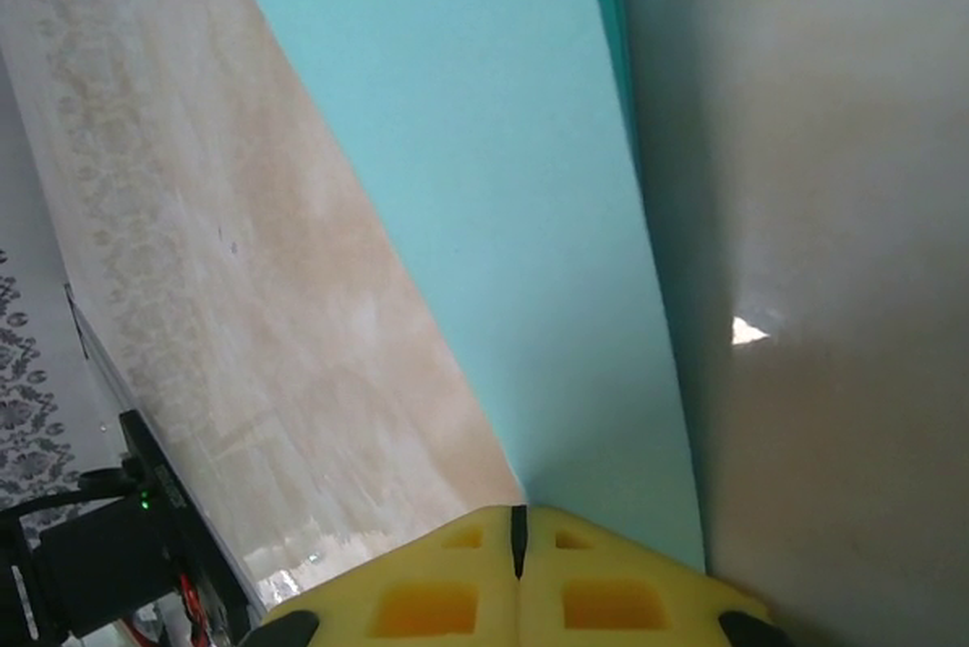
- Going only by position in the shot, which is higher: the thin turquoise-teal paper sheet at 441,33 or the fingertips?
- The thin turquoise-teal paper sheet at 441,33.
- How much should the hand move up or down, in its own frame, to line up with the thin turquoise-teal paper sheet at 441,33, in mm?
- 68 millimeters up.
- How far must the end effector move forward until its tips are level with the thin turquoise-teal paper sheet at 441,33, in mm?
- 10 millimeters.
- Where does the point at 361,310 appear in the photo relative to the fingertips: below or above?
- Above.
